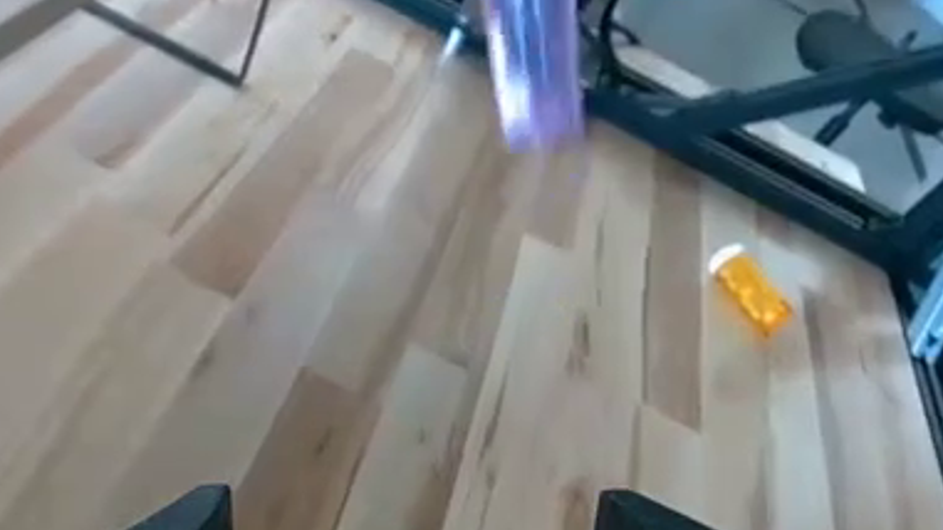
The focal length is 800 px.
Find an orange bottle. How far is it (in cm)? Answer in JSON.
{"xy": [733, 268], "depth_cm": 55.7}
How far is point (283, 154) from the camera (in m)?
0.48
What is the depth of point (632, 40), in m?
0.74
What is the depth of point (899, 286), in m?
0.66
